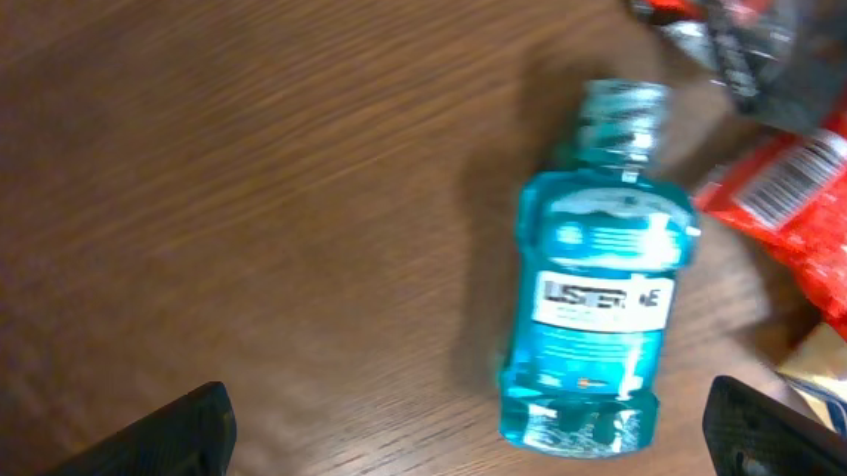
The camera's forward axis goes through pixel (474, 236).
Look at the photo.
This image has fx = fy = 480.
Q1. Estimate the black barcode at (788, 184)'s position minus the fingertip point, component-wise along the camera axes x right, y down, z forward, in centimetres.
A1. (13.2, -5.5, 10.2)

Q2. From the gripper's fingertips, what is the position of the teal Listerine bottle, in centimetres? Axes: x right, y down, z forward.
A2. (5.5, -3.8, 9.6)

